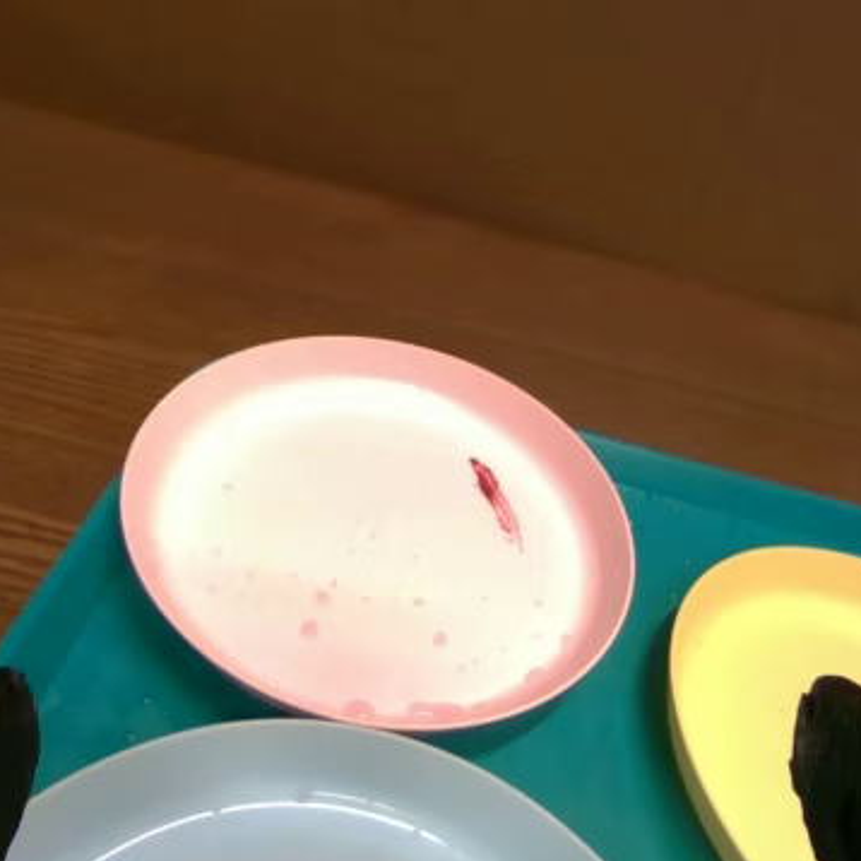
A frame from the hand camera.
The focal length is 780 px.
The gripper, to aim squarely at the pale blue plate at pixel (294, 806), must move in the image down.
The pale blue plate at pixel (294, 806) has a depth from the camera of 20.7 cm.
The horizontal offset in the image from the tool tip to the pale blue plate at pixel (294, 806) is 3.2 cm left.
